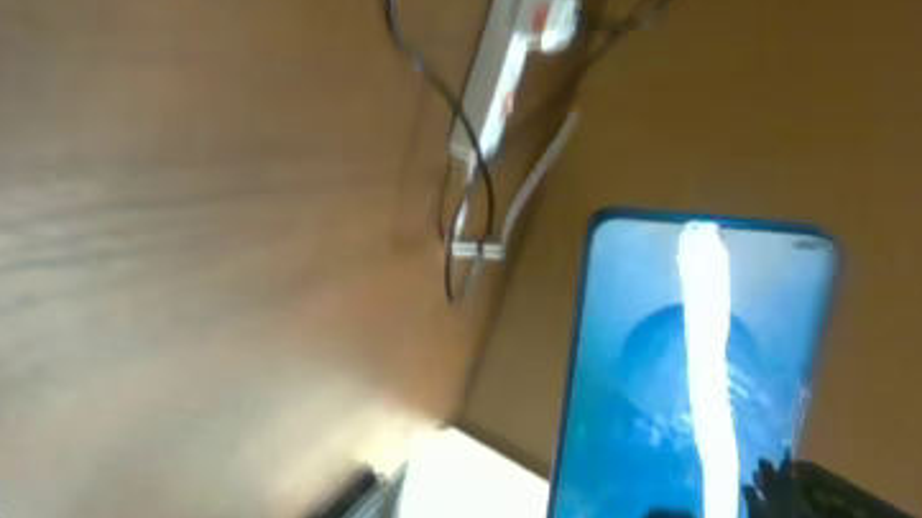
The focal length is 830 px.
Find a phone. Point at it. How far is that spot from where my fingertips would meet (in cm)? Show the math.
Where the fingertips would meet: at (377, 499), depth ≈ 9.5 cm
Phone: at (703, 297), depth ≈ 26.7 cm
Ahead = object depth - fingertip depth = 26.7 - 9.5 = 17.2 cm
Right of the fingertips ≈ 10.4 cm
Down from the fingertips ≈ -0.4 cm
Straight-line distance = √(ahead² + right² + down²) = √(17.2² + 10.4² + (-0.4)²) = 20.1 cm
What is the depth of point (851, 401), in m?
0.92
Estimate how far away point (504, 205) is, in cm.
89.6
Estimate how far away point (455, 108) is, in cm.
65.5
